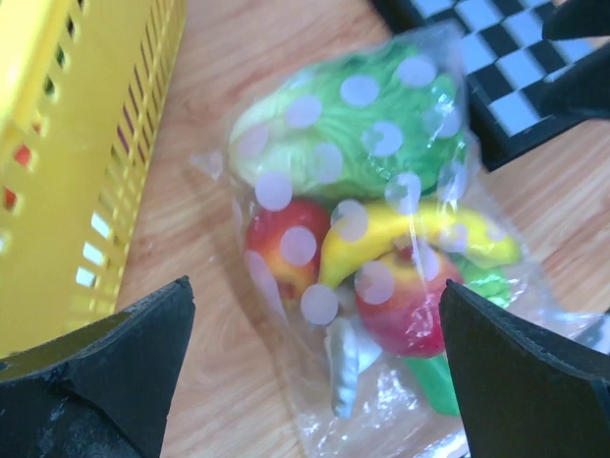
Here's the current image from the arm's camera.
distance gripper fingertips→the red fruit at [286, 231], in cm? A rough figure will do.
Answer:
~13 cm
